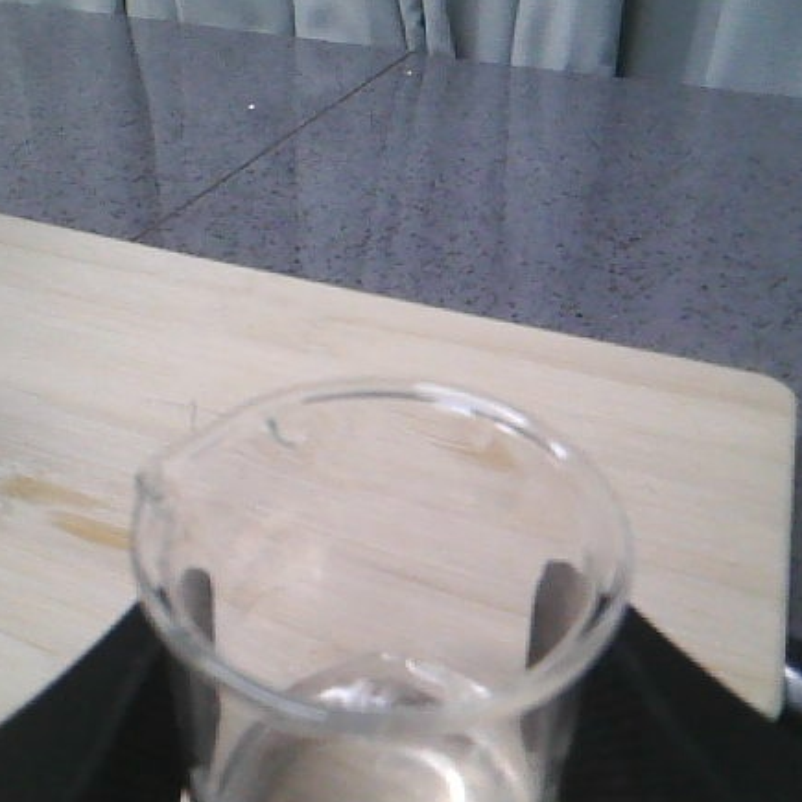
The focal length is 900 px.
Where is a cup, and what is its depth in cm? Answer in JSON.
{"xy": [382, 566], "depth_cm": 12.4}
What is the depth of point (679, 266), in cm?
31.1
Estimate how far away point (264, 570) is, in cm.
11.8
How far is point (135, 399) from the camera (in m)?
0.210
